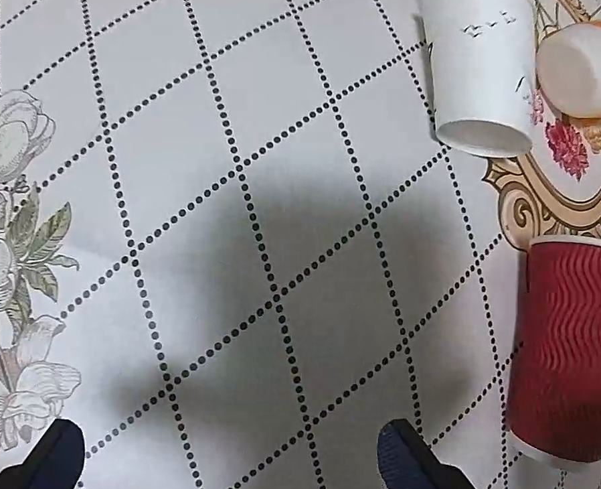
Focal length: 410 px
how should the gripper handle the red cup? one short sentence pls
Grip it gently around the side so the wall doesn't get crushed.

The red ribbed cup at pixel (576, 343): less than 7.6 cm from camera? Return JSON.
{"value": false}

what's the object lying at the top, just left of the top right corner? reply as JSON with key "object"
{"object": "white paper cup with small bird prints"}

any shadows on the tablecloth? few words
Yes, soft dark shadow around the middle

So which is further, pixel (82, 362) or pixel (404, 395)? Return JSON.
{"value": "pixel (404, 395)"}

